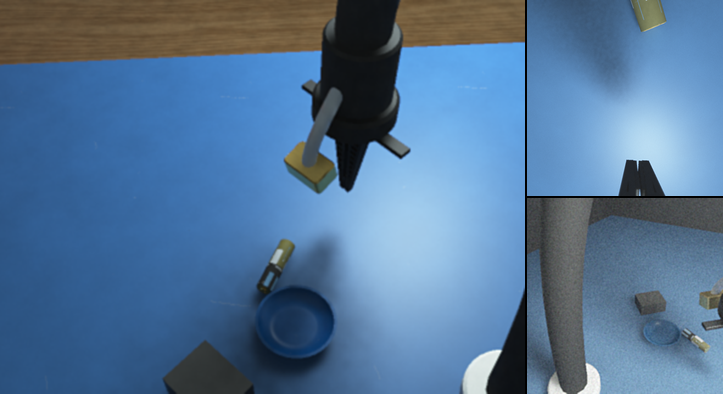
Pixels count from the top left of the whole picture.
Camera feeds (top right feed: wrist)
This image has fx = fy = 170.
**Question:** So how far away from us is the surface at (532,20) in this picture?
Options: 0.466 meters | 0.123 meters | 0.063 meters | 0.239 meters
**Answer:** 0.123 meters

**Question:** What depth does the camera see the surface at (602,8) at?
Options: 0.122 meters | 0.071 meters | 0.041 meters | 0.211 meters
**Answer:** 0.122 meters

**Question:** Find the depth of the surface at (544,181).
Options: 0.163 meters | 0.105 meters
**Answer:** 0.163 meters

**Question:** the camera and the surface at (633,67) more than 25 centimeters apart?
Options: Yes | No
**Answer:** No

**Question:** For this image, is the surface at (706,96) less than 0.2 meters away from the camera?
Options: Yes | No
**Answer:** Yes

